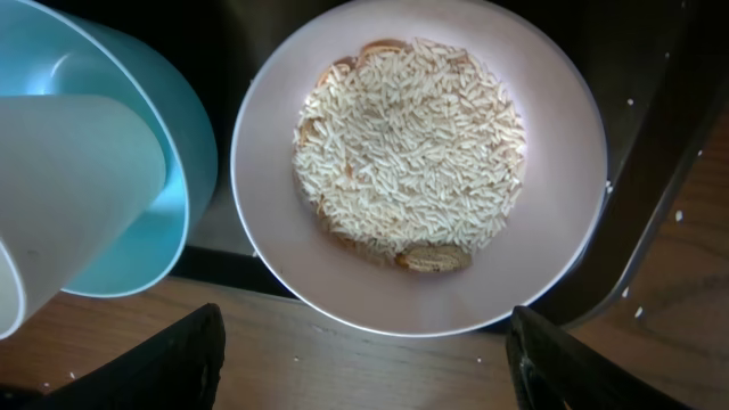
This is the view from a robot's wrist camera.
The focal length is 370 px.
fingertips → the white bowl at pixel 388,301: 0.06 m
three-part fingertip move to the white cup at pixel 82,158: left by 0.10 m, up by 0.03 m, forward by 0.05 m
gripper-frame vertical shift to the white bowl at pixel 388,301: down by 0.03 m
